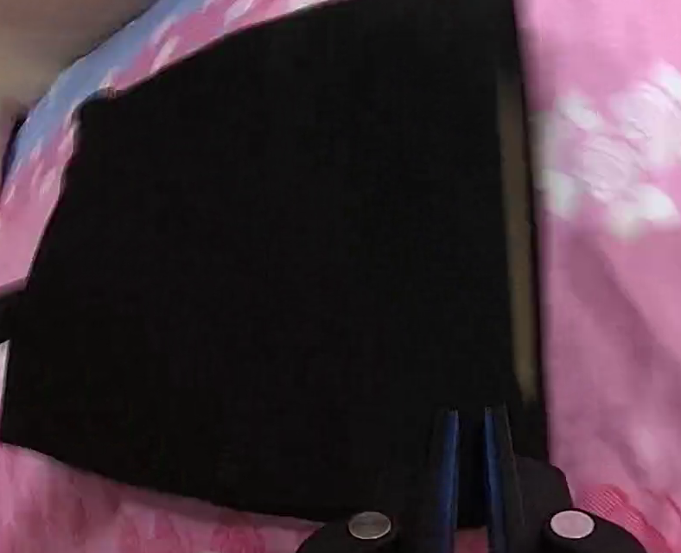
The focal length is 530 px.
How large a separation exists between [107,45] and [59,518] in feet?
1.777

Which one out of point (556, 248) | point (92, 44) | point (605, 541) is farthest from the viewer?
point (92, 44)

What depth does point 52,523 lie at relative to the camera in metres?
0.338

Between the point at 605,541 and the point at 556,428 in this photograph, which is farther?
the point at 556,428

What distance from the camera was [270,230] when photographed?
22.5 cm

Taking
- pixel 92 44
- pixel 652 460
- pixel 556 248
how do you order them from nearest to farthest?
pixel 652 460 < pixel 556 248 < pixel 92 44

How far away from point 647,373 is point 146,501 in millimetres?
249

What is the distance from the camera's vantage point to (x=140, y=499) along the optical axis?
26.2 centimetres

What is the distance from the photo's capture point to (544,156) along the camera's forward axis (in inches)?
7.38

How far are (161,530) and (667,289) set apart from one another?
0.833 ft

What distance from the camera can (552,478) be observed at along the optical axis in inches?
3.40

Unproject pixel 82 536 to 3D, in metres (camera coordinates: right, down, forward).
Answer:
(-0.184, 0.167, 0.301)

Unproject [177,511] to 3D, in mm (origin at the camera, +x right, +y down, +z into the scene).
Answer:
(-86, 112, 239)

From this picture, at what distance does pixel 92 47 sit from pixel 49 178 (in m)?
0.180

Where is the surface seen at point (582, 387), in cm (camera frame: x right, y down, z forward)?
(7.1, 3.3, 14.5)

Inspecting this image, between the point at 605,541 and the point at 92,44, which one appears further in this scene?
the point at 92,44

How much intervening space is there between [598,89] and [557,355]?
10.7cm

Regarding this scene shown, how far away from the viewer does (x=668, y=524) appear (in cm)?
11.4

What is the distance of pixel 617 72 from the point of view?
0.588 feet

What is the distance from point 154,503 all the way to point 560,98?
272 mm

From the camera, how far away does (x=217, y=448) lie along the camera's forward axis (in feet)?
0.696

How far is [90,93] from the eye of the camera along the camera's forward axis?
1.910 ft

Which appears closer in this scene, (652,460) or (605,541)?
(605,541)
